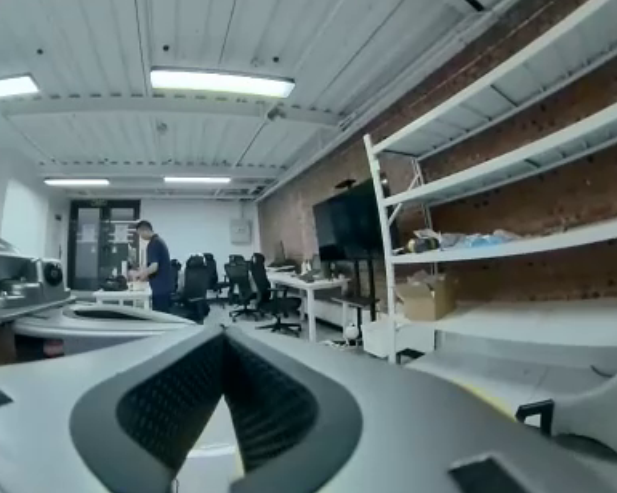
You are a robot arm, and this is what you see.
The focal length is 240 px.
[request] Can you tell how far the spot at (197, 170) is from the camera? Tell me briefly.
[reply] The range from the camera to the spot at (197, 170) is 344.8cm.
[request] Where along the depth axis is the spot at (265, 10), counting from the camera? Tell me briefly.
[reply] The spot at (265, 10) sits 117.0cm from the camera.
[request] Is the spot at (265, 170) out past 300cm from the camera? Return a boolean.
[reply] true
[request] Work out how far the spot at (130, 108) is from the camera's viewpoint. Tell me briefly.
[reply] The depth of the spot at (130, 108) is 158.1cm.
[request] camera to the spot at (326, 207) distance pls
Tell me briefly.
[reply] The distance between the lens and the spot at (326, 207) is 265.2cm.
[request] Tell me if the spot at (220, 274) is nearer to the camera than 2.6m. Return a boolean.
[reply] false
